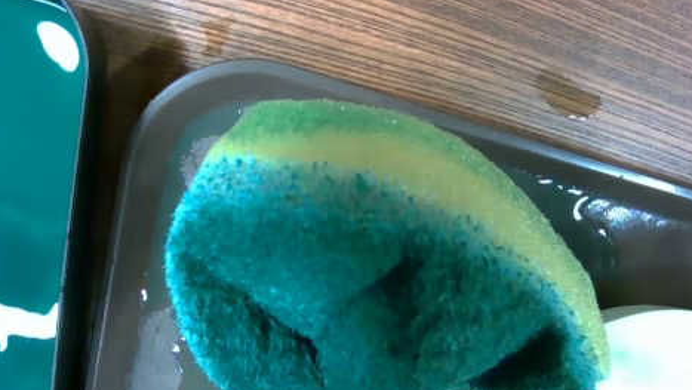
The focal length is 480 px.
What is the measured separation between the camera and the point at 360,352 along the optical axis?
0.213ft

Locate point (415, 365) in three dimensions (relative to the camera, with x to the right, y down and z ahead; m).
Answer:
(0.010, 0.024, 0.065)

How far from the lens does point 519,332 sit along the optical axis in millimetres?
63

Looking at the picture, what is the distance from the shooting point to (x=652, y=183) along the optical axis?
21.1 cm

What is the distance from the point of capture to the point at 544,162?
201mm

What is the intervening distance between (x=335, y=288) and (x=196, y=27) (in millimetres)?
140

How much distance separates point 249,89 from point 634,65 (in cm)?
16.0

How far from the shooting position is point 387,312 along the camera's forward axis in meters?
0.066

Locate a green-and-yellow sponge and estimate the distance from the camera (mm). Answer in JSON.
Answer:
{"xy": [366, 258], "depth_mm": 62}

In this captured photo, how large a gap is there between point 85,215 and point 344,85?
109 mm

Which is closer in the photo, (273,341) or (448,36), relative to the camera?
(273,341)

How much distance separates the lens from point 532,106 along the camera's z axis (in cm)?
20.1

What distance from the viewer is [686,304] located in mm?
240

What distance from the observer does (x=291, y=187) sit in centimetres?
5.9

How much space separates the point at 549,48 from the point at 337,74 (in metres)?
0.087

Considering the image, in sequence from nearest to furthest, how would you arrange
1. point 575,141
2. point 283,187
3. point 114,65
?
point 283,187
point 114,65
point 575,141

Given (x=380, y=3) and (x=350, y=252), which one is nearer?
(x=350, y=252)

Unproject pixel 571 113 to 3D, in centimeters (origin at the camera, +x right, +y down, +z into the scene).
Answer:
(9.6, -3.5, 20.4)
